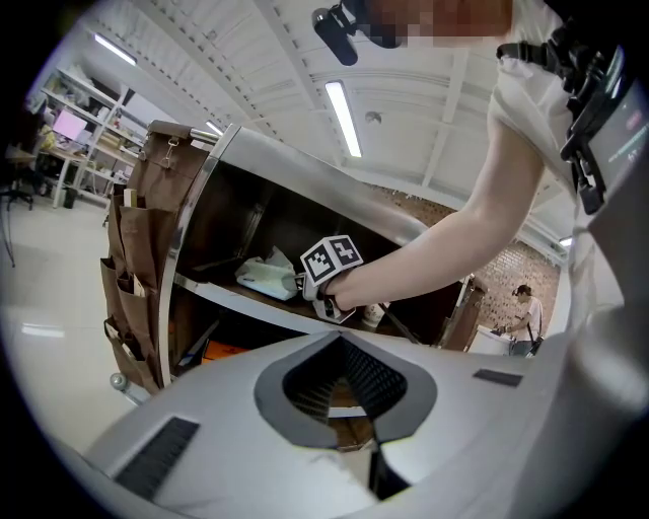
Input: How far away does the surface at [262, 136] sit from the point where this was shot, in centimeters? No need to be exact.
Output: 21 cm from the camera.
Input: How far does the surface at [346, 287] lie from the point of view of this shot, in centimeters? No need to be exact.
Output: 26 cm, roughly.
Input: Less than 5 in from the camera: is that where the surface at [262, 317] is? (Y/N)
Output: N
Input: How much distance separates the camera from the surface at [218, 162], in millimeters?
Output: About 206 mm.
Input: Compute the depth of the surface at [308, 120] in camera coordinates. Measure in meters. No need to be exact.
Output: Estimated at 1.73 m.
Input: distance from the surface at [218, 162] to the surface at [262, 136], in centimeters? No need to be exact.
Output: They're about 9 cm apart.
